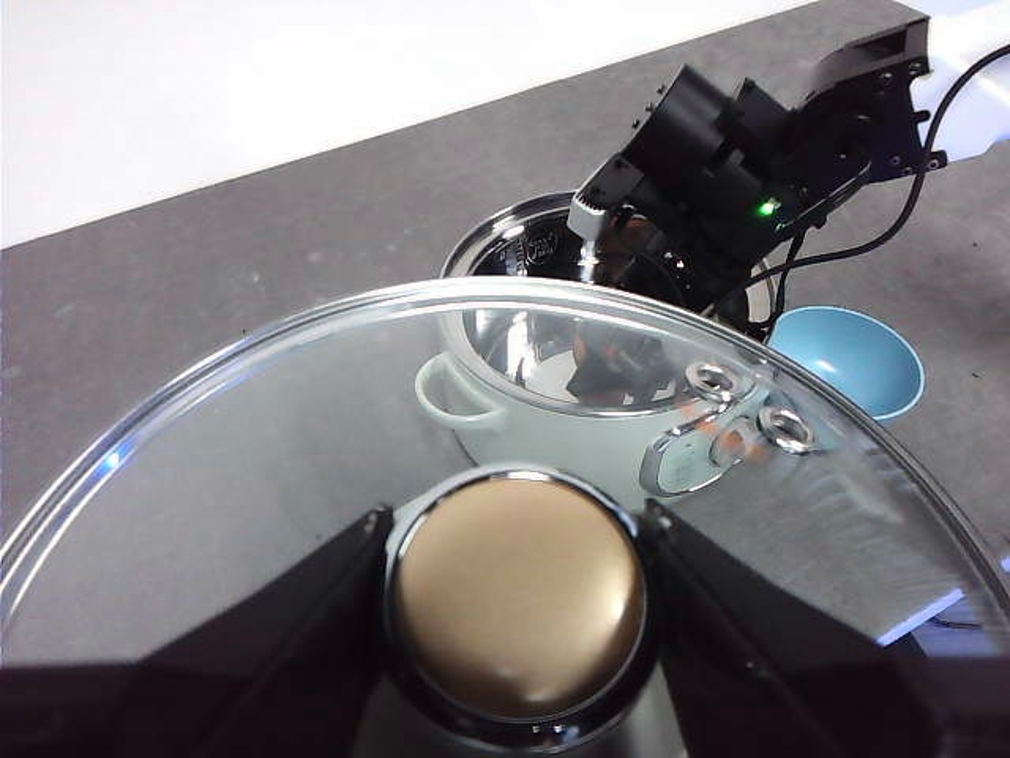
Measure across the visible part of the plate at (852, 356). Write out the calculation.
Real size ≈ 11.3 cm
Opposite edges: (792, 309), (918, 398)
Apparent size = √((918 − 792)² + (398 − 309)²) = 154 px
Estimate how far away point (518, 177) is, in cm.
83.4
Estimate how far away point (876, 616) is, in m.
0.170
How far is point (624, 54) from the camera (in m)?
1.007
